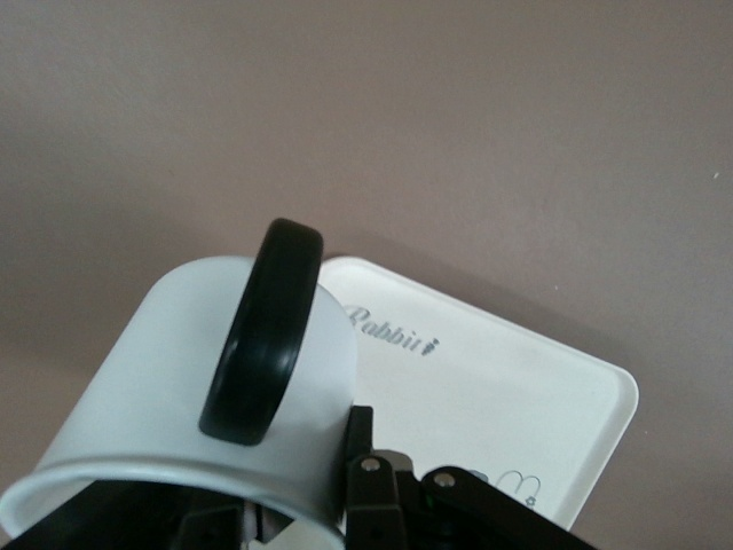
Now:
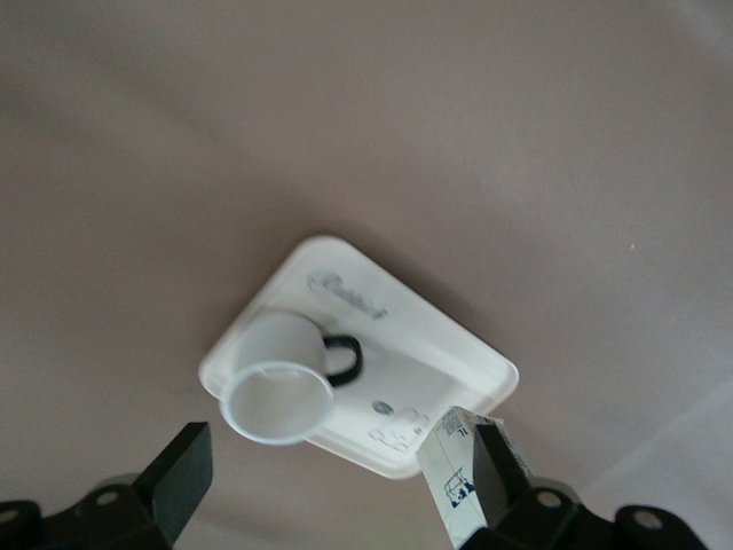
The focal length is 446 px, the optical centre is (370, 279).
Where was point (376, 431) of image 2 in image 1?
hidden
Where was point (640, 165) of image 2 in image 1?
[684, 71]
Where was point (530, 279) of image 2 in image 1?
[603, 249]
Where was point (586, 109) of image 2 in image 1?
[593, 25]
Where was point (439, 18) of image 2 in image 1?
out of view
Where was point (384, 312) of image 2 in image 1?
[434, 341]
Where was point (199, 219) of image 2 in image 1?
hidden
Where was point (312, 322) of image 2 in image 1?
hidden
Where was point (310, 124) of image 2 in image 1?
[280, 130]
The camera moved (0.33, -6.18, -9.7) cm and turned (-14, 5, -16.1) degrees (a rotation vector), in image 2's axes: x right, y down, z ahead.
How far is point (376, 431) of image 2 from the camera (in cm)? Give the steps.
Same point in image 1: hidden, so can't triangulate
Depth ≈ 53.5 cm
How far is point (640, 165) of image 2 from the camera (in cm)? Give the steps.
Same point in image 1: (684, 71)
Lens distortion: small
Corrected for the turn = (684, 71) rotated by (14, -5, 16.1) degrees = (727, 43)
Parallax in y = 43 − 165 = -122 px
Pixels from centre = 43 − 279 = -236 px
Depth = (focal length × move down − pixels from centre × move ahead) ÷ parallax = (446 × (-6.18) − (-236) × (-9.7)) ÷ (-122) = (-2756.28 − 2289.2) ÷ (-122) = -5045.48 ÷ (-122) = 41.4 cm
